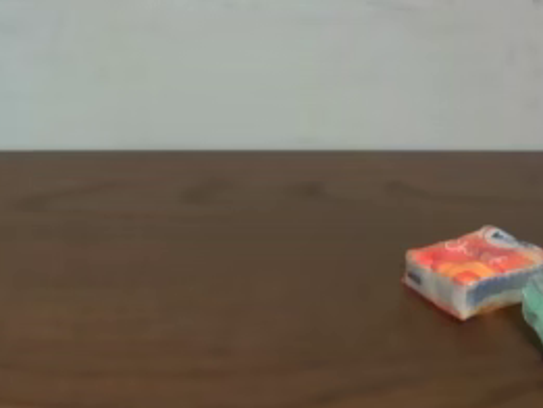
Give the depth of the spot at pixel (211, 53) relative to the camera. [mm] Digits only.

565

Can you estimate how far the spot at pixel (288, 304) is from the spot at pixel (194, 273), in mm? Digits only.

67

Tell me if the spot at pixel (288, 304) is farther away than the spot at pixel (134, 80).

no

